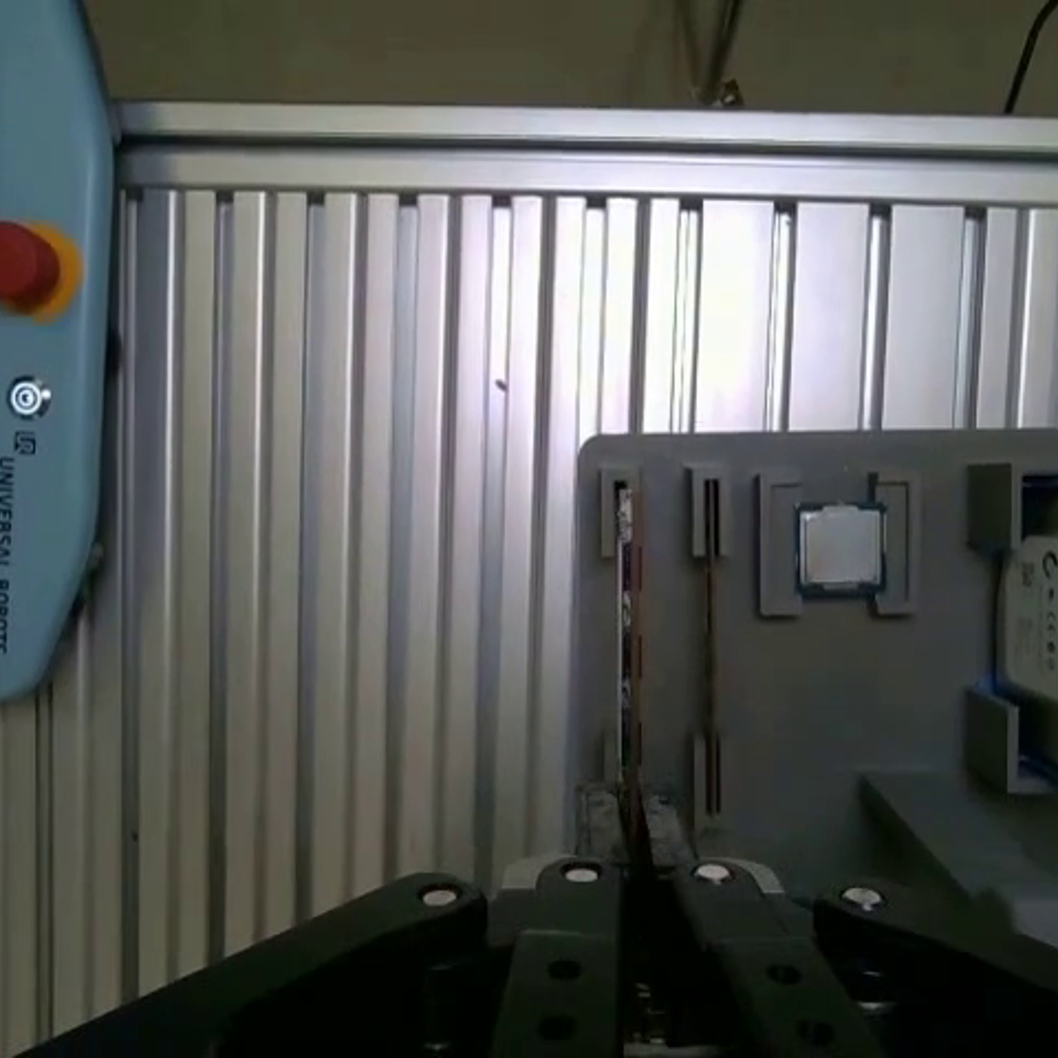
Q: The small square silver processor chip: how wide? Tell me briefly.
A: 3.4cm, roughly.
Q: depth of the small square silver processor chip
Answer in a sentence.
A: I'd estimate 34.8cm.
